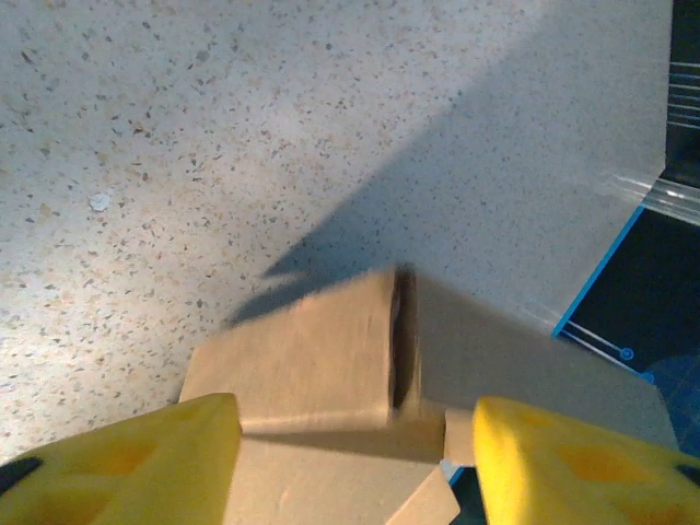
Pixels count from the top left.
Does the gap between the lens and point (470, 191) exceed 820 mm? Answer: No
Check which of point (109, 300) and point (62, 152) is farther from the camera. Answer: Point (109, 300) lies farther out.
What's the camera depth reading for point (82, 459)? No need to be exact. Answer: Roughly 65 mm from the viewpoint.
How far does point (69, 316) sit from point (470, 191)? No need to be exact. Answer: Straight line: 278 mm.
Find the depth of point (288, 173). No need to be exact. Answer: It's about 221 mm away.
